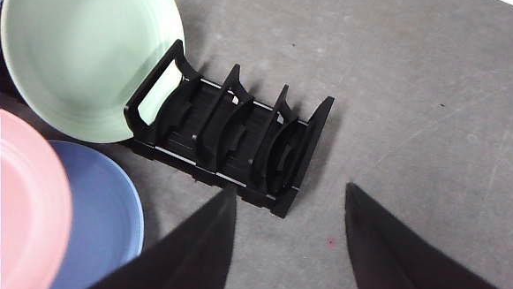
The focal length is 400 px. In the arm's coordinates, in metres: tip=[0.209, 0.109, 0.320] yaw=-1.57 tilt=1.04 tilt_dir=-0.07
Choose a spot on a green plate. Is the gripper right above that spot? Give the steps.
Green plate: at (85, 32)
Going straight down, the gripper lands: below the image
Offset right in the image ≈ -0.182 m
Offset up in the image ≈ 0.243 m
Image right, in the arm's axes = (cos(yaw), sin(yaw)) = (cos(-1.57), sin(-1.57)) = (0.001, -1.000)
Image up, in the arm's axes = (-sin(yaw), cos(yaw)) = (1.000, 0.001)
Move = offset right * image right + offset up * image up = -0.182 * (0.001, -1.000) + 0.243 * (1.000, 0.001) = (0.243, 0.182) m
New position = tip + move = (0.209, 0.109) + (0.243, 0.182) = (0.452, 0.291) m
Length of the move = sqrt(0.243^2 + 0.182^2) = 0.304 m
Lined up (within 0.02 m)? 0.304 >= 0.02, so no
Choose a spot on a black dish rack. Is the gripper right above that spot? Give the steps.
Black dish rack: at (233, 134)
Going straight down, the gripper lands: below the image
Offset right in the image ≈ -0.032 m
Offset up in the image ≈ 0.198 m
Image right, in the arm's axes = (cos(yaw), sin(yaw)) = (cos(-1.57), sin(-1.57)) = (0.001, -1.000)
Image up, in the arm's axes = (-sin(yaw), cos(yaw)) = (1.000, 0.001)
Move = offset right * image right + offset up * image up = -0.032 * (0.001, -1.000) + 0.198 * (1.000, 0.001) = (0.198, 0.032) m
New position = tip + move = (0.209, 0.109) + (0.198, 0.032) = (0.407, 0.141) m
Length of the move = sqrt(0.198^2 + 0.032^2) = 0.201 m
Lined up (within 0.02 m)? 0.201 >= 0.02, so no
